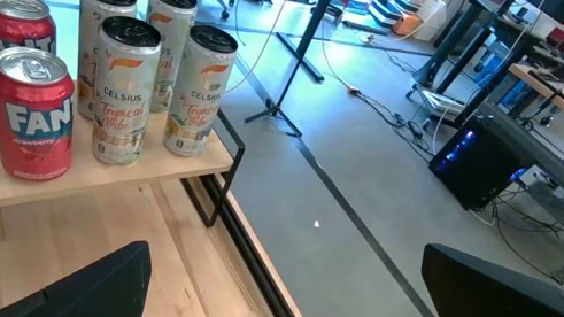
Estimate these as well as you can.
Q: Looking at the picture, would you say the dark-topped can at (130, 38) is left or right of the red can at (17, 22)?
A: Right.
Q: Based on the photo, is the dark-topped can at (130, 38) too wide to grip with fingers that open to 1.3 inches? True or false?
A: True.
